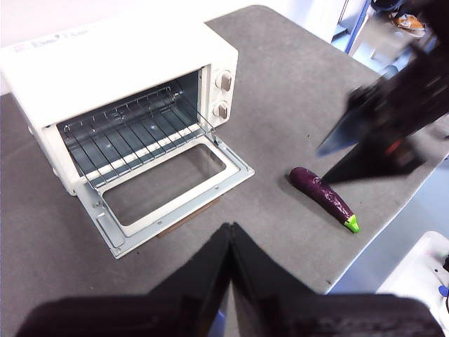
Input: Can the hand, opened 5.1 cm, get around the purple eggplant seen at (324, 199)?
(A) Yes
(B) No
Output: A
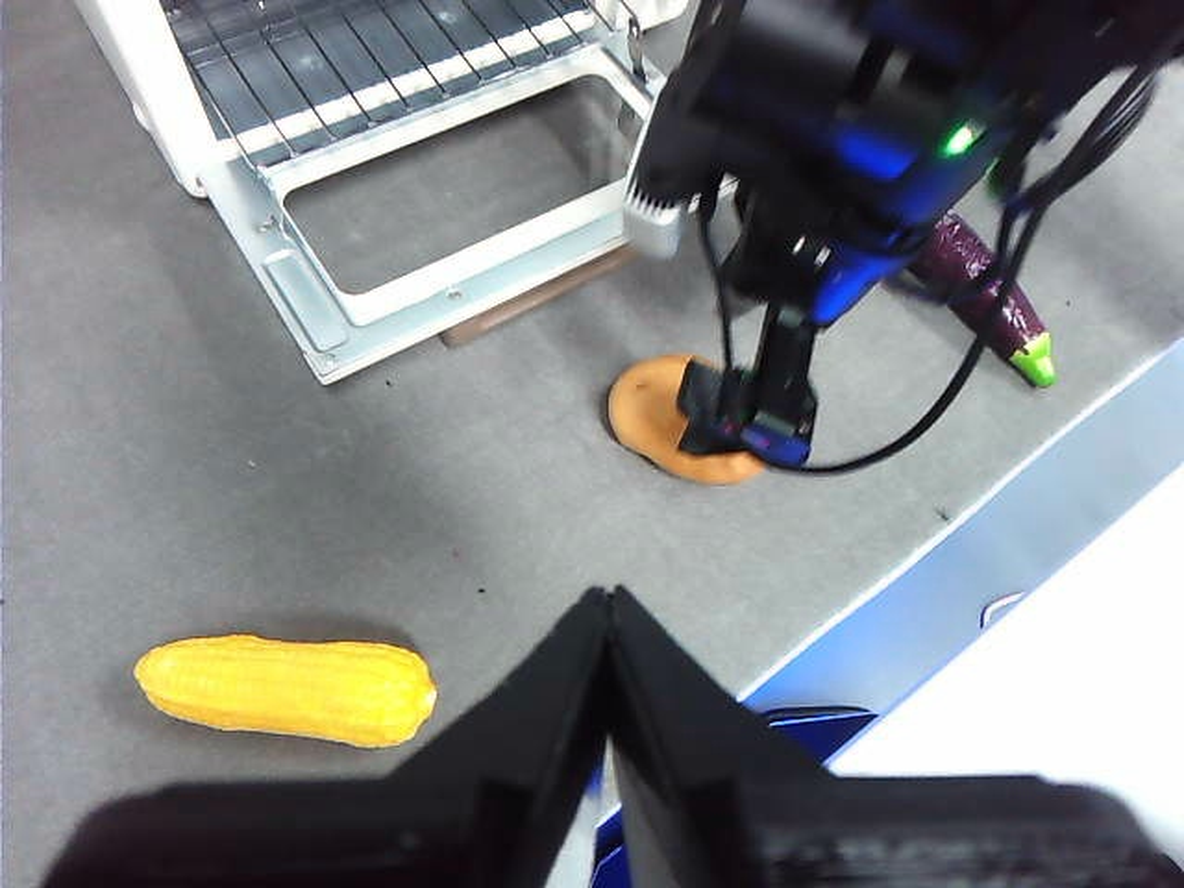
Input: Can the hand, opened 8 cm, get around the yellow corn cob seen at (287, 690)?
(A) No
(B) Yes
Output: B
